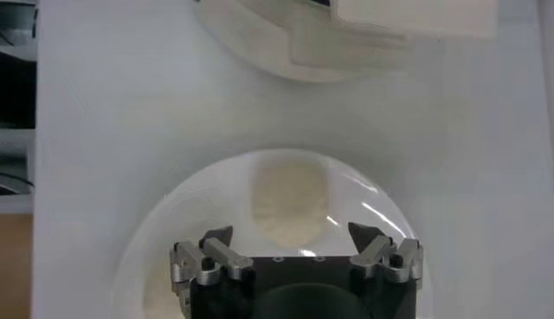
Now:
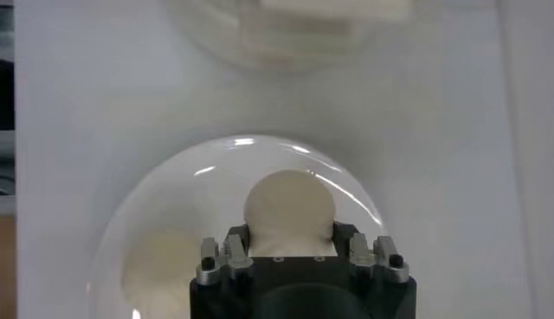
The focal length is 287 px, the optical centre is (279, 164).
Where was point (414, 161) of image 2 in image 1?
[444, 179]
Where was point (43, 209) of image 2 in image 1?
[61, 218]
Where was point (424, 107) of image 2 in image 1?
[456, 124]
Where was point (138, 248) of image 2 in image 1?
[161, 263]
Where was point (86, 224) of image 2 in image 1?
[105, 235]
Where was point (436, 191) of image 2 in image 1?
[466, 211]
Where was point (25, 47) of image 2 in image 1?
[49, 46]
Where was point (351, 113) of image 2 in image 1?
[382, 127]
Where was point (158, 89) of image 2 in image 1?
[185, 96]
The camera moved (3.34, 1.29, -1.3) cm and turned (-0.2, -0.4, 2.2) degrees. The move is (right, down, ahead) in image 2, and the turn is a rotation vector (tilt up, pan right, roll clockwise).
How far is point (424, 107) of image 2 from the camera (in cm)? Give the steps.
In image 1: (456, 124)
Lens distortion: small
With the camera's turn undone = (456, 124) rotated by (0.2, 0.4, -2.2) degrees = (457, 116)
Shift in x = 457 - 424 = 33 px
Pixels from centre = 457 - 279 = 178 px
Depth = (focal length × move right - pixels from centre × move ahead) / shift = (287 × 3.34 - 178 × (-1.3)) / 33 = (958.58 - (-231.4)) / 33 = 1189.98 / 33 = 36.1 cm
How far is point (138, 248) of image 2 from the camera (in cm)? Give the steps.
In image 1: (161, 263)
Lens distortion: small
With the camera's turn undone = (161, 263) rotated by (0.2, 0.4, -2.2) degrees = (167, 266)
Shift in x = 167 - 138 = 29 px
Pixels from centre = 167 - 279 = -112 px
Depth = (focal length × move right - pixels from centre × move ahead) / shift = (287 × 3.34 - (-112) × (-1.3)) / 29 = (958.58 - 145.6) / 29 = 812.98 / 29 = 28.0 cm
